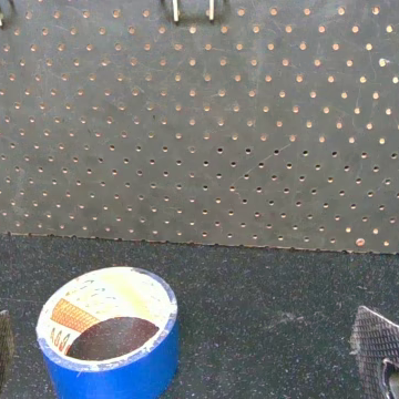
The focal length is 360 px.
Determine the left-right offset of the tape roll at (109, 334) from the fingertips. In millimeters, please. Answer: Estimate: 60 mm left.
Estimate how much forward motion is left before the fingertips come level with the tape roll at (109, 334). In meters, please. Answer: Close to 0.126 m.
